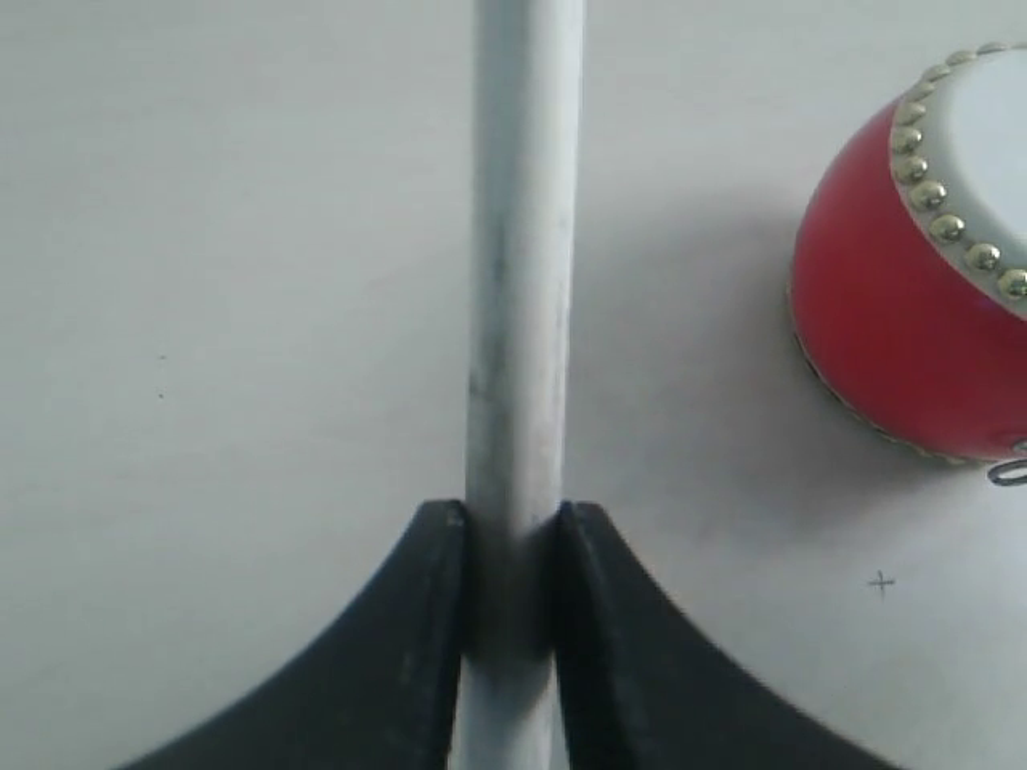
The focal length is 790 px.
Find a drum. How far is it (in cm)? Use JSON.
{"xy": [907, 303], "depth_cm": 25.1}
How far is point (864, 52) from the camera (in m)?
0.420
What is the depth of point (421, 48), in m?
0.389
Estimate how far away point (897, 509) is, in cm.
29.9
